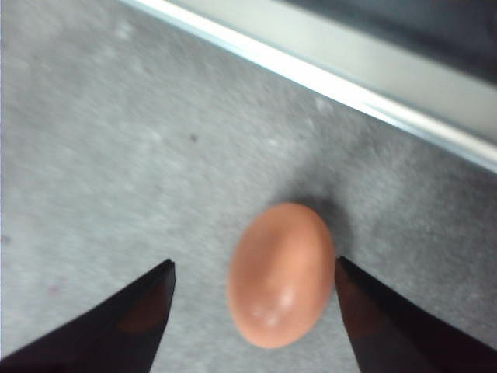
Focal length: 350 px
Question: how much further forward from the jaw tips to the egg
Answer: Roughly 0.3 inches.

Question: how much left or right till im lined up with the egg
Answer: 0.4 inches to the right.

